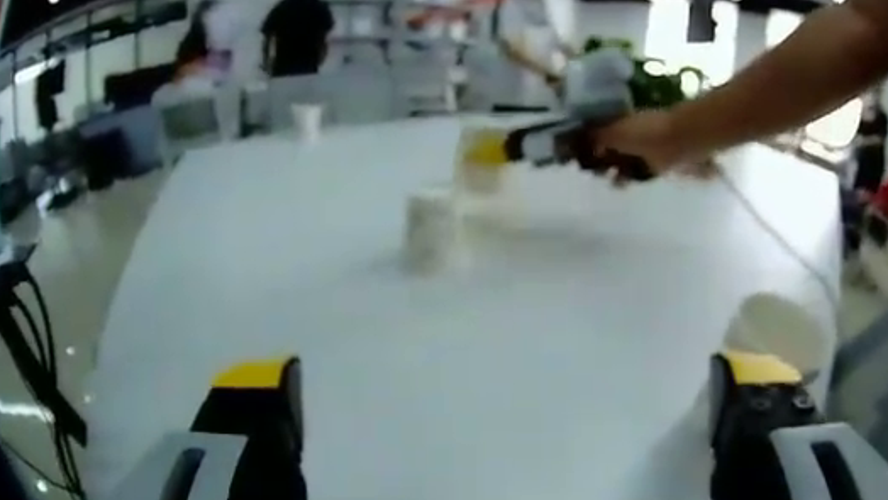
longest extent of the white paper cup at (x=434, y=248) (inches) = 3
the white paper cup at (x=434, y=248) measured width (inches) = 2
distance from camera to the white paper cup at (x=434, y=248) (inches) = 14
